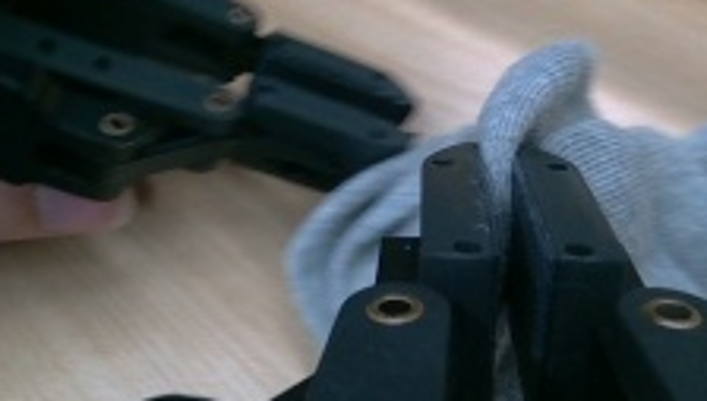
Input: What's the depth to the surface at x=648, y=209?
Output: It's roughly 110 mm from the lens.
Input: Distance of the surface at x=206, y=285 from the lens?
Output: That's 180 mm.
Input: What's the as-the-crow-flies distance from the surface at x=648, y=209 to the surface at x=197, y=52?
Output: They're about 110 mm apart.
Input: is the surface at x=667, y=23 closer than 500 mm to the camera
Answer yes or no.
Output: Yes
